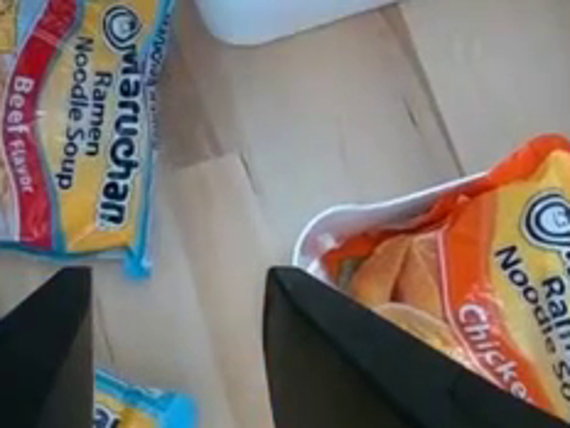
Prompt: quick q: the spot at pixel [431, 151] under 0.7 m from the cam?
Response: yep

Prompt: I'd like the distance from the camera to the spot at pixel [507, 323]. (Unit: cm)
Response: 30.5 cm

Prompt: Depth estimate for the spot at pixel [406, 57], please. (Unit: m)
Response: 0.394 m

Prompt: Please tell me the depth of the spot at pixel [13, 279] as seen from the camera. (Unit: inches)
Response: 14.2 in

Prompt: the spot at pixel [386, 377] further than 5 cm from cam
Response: yep

